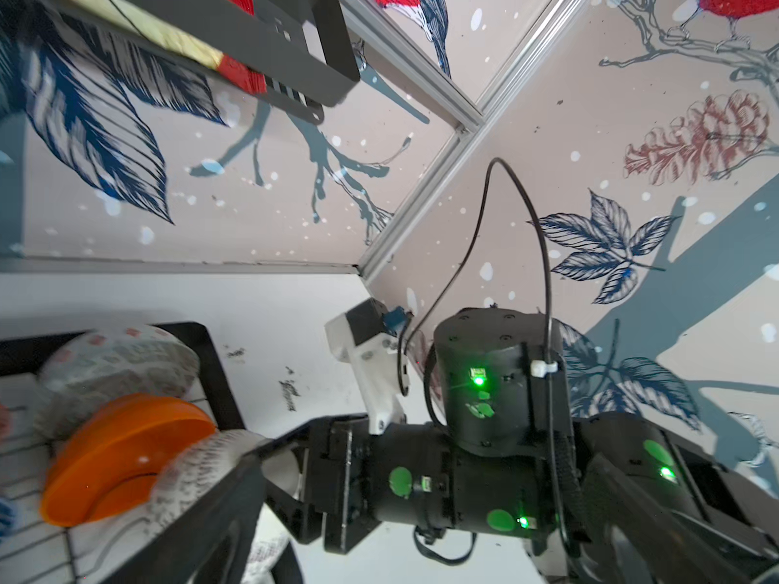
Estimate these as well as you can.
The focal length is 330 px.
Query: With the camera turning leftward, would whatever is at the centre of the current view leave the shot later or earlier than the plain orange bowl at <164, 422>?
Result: earlier
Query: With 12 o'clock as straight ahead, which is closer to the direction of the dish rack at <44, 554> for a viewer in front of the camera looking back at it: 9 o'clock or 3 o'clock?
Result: 3 o'clock
